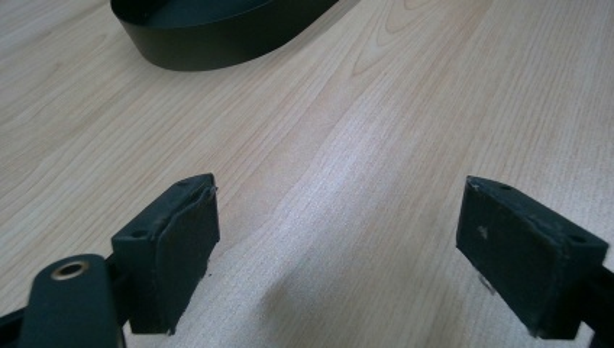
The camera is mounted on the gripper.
What's the distance to point (594,202) from the camera position? roughly 0.118 m
Depth check: which is nearer the camera, point (6,109) or point (380,171)? point (380,171)
Is the separation between point (141,50) and the camera under 0.3 m? Yes or no? yes
Is the gap between the camera and point (367,16) smaller than 0.4 m? Yes or no? yes
What depth would a depth sensor at the camera report for point (416,253)? roughly 0.118 m
